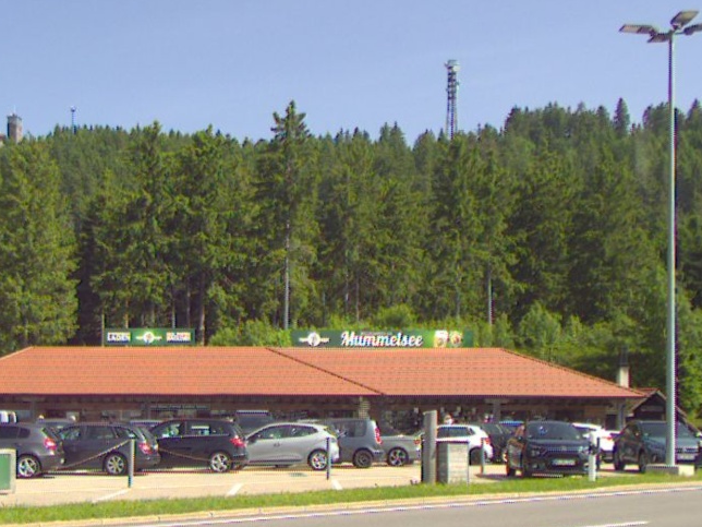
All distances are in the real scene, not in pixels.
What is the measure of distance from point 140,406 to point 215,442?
2978 centimetres

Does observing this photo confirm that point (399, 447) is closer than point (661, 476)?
No

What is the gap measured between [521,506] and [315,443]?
54.8 ft

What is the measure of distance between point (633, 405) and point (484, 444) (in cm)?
3035

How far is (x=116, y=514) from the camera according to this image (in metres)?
13.9

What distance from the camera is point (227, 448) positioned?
30713 mm

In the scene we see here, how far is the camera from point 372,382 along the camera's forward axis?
60.7 meters

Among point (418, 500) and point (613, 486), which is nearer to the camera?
point (418, 500)

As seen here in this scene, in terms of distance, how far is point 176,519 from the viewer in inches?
532

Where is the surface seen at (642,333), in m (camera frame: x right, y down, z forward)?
(18.32, 4.64, 75.86)

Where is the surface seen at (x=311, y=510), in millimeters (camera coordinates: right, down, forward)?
(-550, 3364, 15323)

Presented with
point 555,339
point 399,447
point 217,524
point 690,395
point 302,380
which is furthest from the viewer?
point 555,339

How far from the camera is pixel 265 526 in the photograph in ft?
42.4

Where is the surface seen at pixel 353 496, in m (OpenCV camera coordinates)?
(0.04, 3.65, 17.66)

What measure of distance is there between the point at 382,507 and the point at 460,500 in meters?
2.29

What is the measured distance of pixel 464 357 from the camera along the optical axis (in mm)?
66603

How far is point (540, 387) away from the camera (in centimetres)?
6460

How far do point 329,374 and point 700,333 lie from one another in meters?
29.1

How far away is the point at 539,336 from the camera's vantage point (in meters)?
79.1

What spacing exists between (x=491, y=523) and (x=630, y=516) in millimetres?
2521

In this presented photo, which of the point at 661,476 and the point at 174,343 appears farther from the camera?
the point at 174,343

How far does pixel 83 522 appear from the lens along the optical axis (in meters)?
12.6

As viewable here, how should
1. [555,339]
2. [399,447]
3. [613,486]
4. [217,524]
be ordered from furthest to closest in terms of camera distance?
[555,339], [399,447], [613,486], [217,524]
